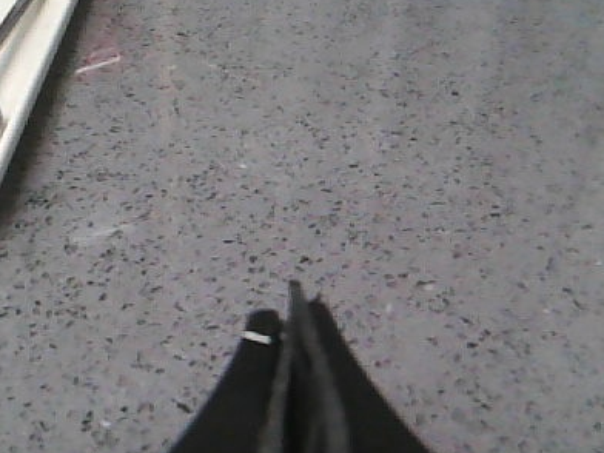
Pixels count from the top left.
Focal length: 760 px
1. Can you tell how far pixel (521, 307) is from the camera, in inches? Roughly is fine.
The depth is 8 inches.
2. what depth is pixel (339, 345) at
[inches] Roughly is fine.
Depth: 4 inches.
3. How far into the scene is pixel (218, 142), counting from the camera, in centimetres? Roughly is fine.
That's 27 centimetres.
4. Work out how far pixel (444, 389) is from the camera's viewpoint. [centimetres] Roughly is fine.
19 centimetres or so.
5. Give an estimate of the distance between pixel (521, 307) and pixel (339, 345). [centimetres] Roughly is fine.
approx 12 centimetres
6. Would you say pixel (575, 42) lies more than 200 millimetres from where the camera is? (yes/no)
Yes
